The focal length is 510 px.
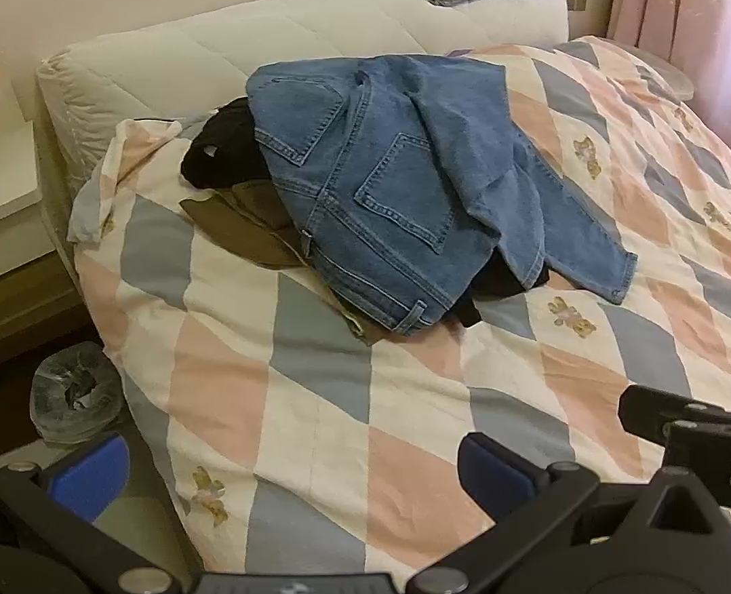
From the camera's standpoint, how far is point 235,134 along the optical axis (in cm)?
60.2

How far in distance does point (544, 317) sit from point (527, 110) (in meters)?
0.39

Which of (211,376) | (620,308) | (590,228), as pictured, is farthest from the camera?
(590,228)

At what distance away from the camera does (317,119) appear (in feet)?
1.86

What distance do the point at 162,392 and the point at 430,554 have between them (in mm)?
365

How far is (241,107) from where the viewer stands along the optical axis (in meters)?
0.65

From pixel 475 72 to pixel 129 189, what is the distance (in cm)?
54.2

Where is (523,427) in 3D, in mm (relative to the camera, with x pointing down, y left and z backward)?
(145, -182, -543)

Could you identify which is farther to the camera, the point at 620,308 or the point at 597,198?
the point at 597,198

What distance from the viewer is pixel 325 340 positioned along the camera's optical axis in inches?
23.48

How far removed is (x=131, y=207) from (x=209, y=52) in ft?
1.32

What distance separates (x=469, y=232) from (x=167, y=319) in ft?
1.29

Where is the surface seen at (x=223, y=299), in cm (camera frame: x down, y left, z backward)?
(0.2, 17.6, -61.4)

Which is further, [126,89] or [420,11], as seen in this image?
[420,11]

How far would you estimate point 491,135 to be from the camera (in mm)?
625

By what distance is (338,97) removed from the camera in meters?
0.58

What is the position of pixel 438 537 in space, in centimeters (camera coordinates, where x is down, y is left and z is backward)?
(23.6, -7.8, -46.0)

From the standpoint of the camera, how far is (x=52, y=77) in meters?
0.80

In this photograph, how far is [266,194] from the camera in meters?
0.63

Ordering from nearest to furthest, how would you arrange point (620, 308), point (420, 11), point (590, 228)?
point (620, 308)
point (590, 228)
point (420, 11)

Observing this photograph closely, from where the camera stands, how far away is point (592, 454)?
1.731 feet

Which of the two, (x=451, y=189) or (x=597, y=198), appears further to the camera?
(x=597, y=198)

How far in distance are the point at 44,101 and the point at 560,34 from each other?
1.42 metres
